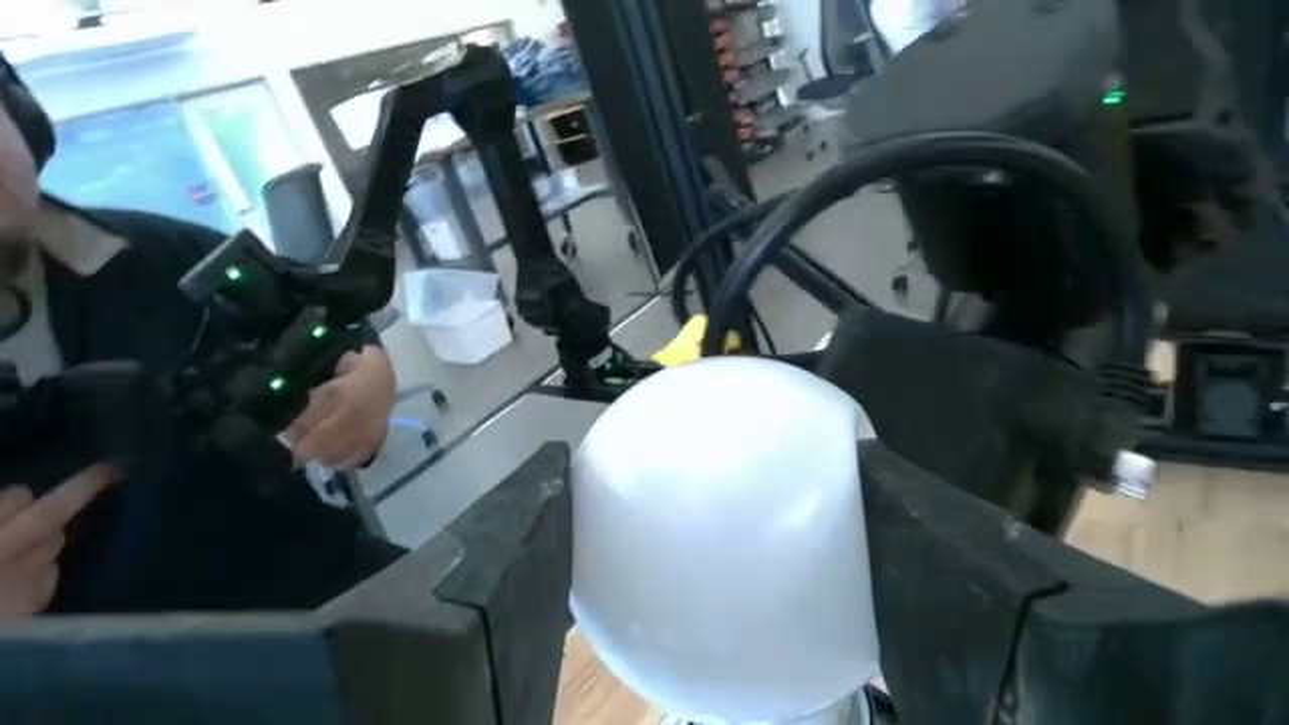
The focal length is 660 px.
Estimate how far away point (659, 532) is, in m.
0.089
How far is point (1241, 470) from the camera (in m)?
0.406
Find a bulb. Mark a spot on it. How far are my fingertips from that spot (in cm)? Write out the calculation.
Where the fingertips would meet: at (709, 477), depth ≈ 10.9 cm
Bulb: at (722, 583), depth ≈ 8.7 cm
Ahead = object depth - fingertip depth = 8.7 - 10.9 = -2.2 cm
Right of the fingertips ≈ 0.0 cm
Down from the fingertips ≈ 1.0 cm
Straight-line distance = √(ahead² + right² + down²) = √((-2.2)² + 0.0² + 1.0²) = 2.4 cm
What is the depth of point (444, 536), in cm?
7.4
